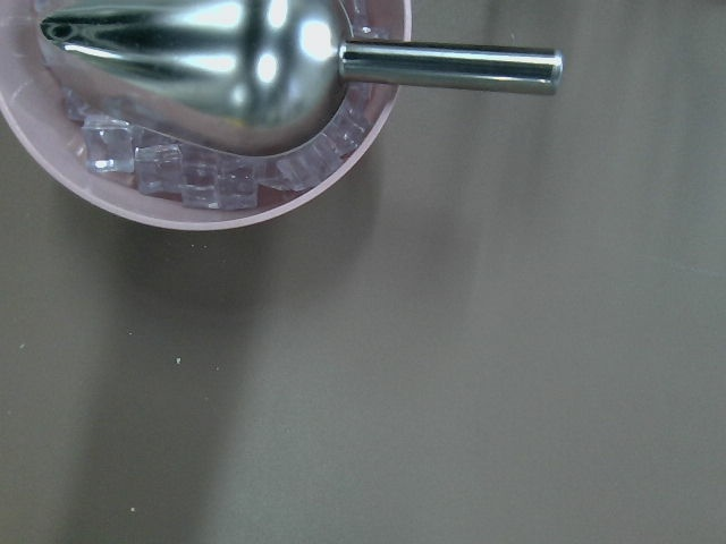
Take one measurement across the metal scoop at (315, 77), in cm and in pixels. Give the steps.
True span ~ 23.7 cm
Opposite edges: (61, 77), (559, 77)
Apparent span = 559 - 61 = 498 px
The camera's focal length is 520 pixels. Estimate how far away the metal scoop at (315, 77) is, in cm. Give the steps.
Distance from the camera = focal length * true span / apparent span = 520 * 23.7 / 498 = 24.7 cm
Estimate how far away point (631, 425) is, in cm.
35.4
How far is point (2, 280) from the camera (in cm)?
33.3
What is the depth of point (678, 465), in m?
0.355
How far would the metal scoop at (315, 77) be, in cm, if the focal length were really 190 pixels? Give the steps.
Distance from the camera = focal length * true span / apparent span = 190 * 23.7 / 498 = 9.0 cm
